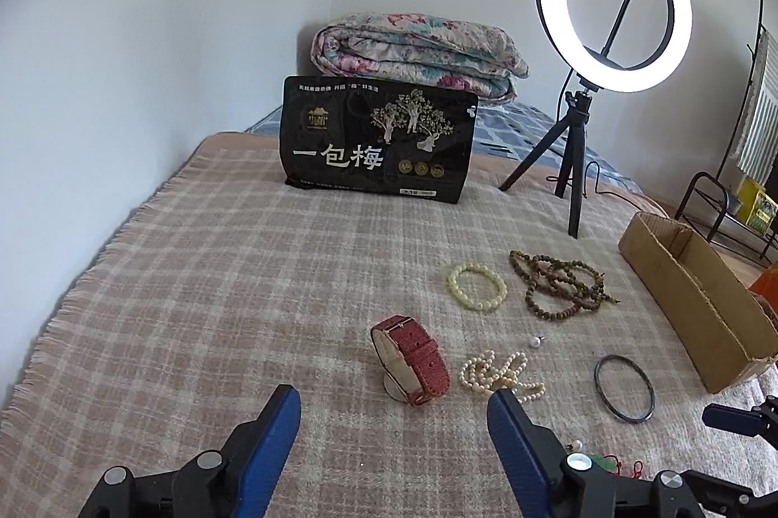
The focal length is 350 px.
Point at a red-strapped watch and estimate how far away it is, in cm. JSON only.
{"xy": [409, 356], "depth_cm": 19.0}
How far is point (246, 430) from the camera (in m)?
0.09
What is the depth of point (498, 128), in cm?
86.5
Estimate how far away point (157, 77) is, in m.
0.32
